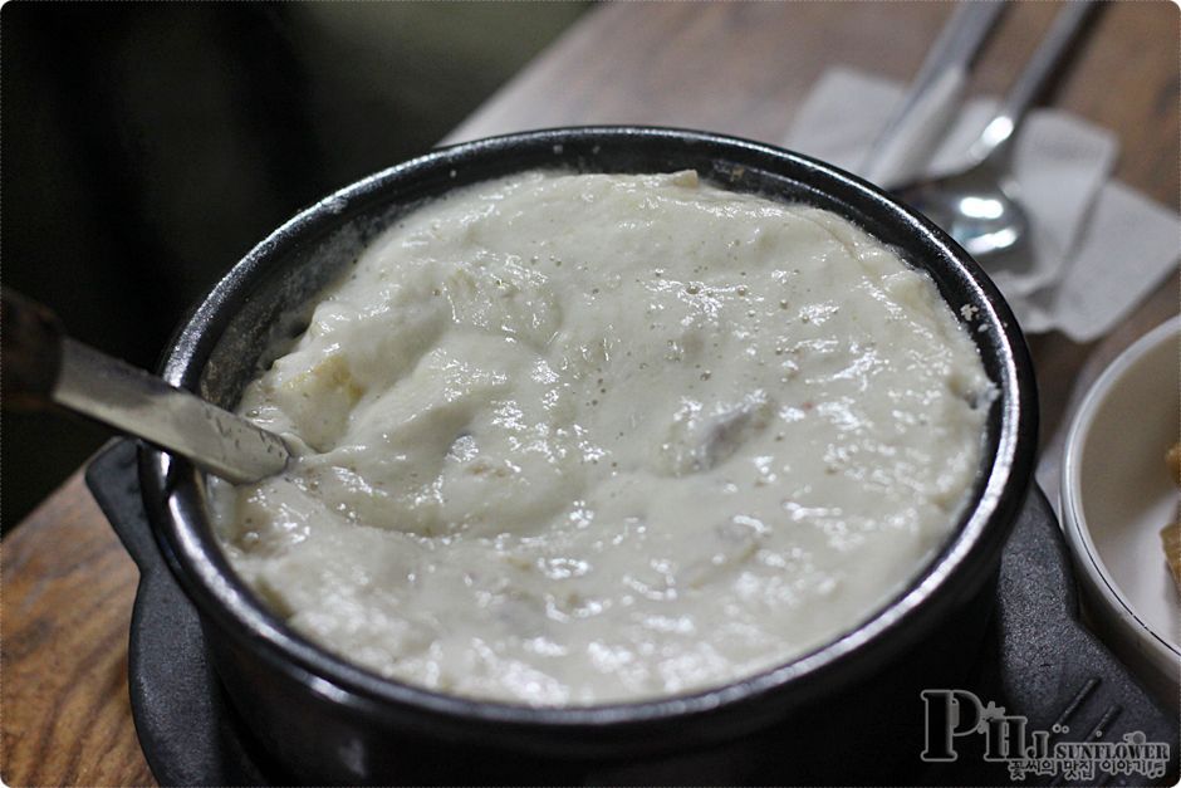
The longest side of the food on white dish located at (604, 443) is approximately one hundred fifty-five millimetres.
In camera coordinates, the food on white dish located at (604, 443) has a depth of three hundred seventy-seven millimetres.
